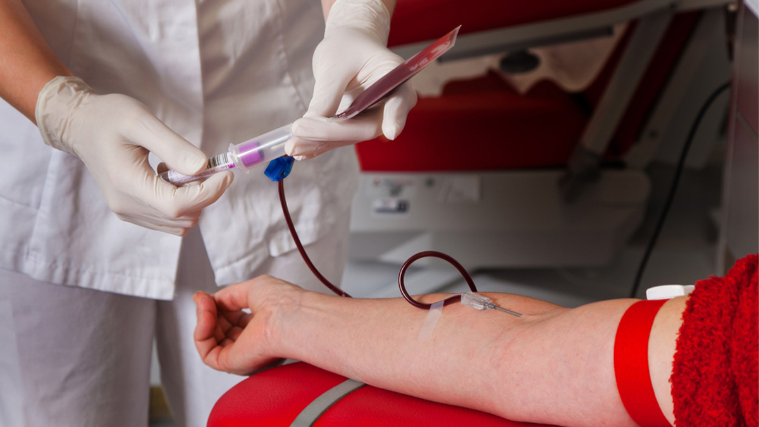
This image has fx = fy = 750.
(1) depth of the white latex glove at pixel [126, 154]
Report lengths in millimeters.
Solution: Approximately 593mm.
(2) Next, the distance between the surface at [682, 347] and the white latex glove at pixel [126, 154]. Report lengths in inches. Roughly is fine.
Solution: Approximately 17in.
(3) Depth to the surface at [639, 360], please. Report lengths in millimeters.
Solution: Approximately 459mm.
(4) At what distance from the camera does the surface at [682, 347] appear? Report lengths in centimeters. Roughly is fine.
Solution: Approximately 44cm.
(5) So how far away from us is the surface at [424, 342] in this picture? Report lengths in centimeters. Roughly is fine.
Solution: Approximately 55cm.
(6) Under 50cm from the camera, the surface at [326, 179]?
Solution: No.
